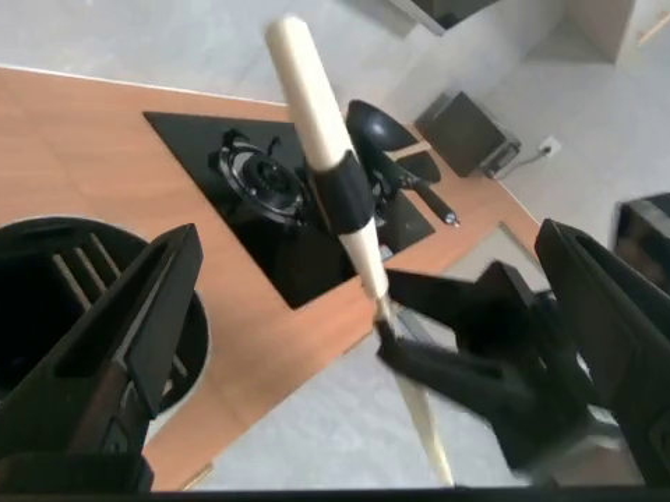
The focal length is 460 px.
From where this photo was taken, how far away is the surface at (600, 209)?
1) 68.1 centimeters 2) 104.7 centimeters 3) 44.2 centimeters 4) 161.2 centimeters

4)

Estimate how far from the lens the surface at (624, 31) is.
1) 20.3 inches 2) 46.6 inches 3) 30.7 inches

2)

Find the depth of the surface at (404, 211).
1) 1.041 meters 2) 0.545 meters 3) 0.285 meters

1)

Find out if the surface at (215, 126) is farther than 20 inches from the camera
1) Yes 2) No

1)

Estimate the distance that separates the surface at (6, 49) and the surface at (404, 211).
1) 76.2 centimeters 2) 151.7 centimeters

1)

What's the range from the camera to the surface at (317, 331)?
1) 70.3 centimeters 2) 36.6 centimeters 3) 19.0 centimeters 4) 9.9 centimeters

1)

